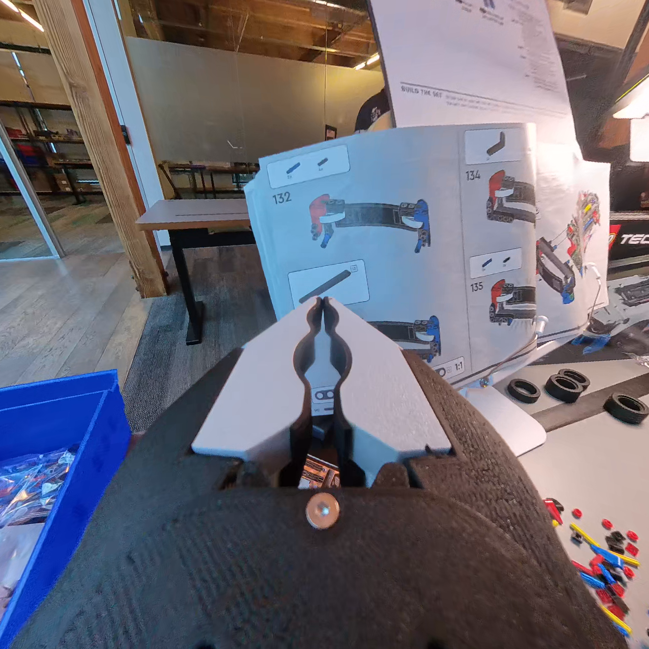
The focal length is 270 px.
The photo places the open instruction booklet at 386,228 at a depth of nineteen centimetres.
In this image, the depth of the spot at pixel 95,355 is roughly one hundred fifty-six centimetres.
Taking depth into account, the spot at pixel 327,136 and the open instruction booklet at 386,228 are three hundred seventy centimetres apart.
